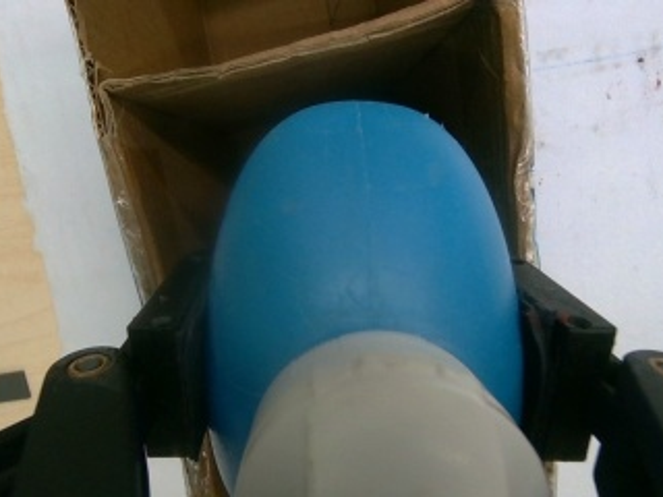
Check whether the distance from the camera to pixel (x=23, y=259) is below 40 centimeters. Write 1 for yes and 0 for no. Answer: 1
How far is pixel (x=589, y=429) to pixel (x=365, y=168)? In centimetres, please. A rough figure will do. Leave out the unit. Answer: 6
Pixel (x=3, y=322) further away than pixel (x=436, y=313)? Write 1 for yes and 0 for no. Answer: 1
